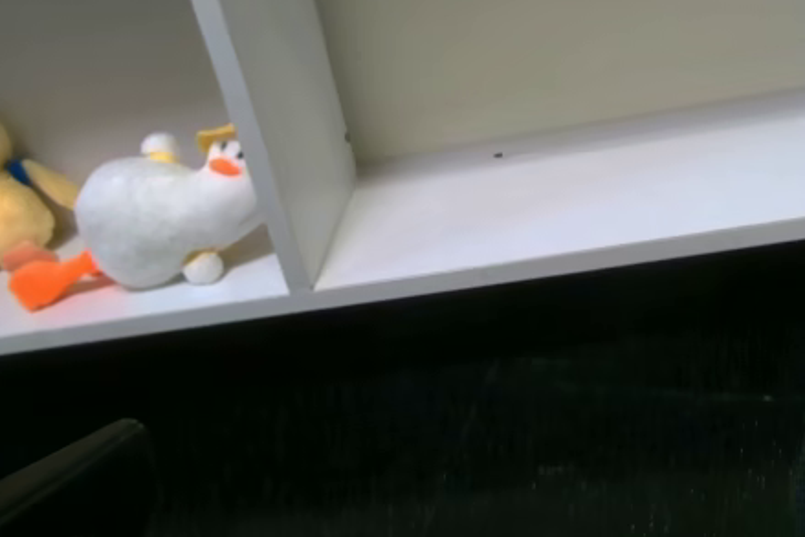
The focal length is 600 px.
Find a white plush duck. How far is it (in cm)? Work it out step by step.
Location: (164, 211)
Opposite edges: (121, 159), (140, 286)
Apparent span = √((140 − 121)² + (286 − 159)²) = 128 px
Actual span ≈ 7.4 cm
Depth = focal length × actual span ÷ apparent span = 600 × 7.4 ÷ 128 = 34.7 cm
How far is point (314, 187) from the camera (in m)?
0.350
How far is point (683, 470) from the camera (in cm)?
28.6
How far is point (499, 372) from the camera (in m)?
0.372
